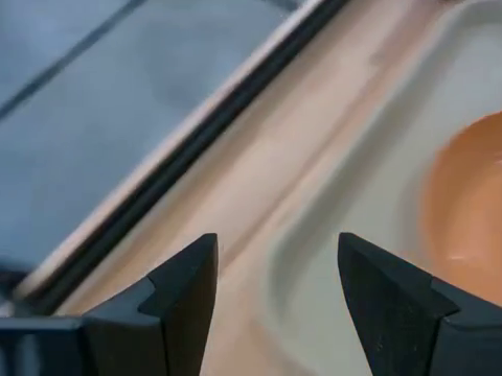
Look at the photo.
To get my fingers lined up with the tray seen at [501, 62], which way and how far do I move sideways? A rough figure will do. Answer: 261mm to the right, more or less.
How much do I need to move up or down, in my own frame, to center the gripper on the tray seen at [501, 62]? A rough figure will do. Answer: Moving 63mm up aligns it.
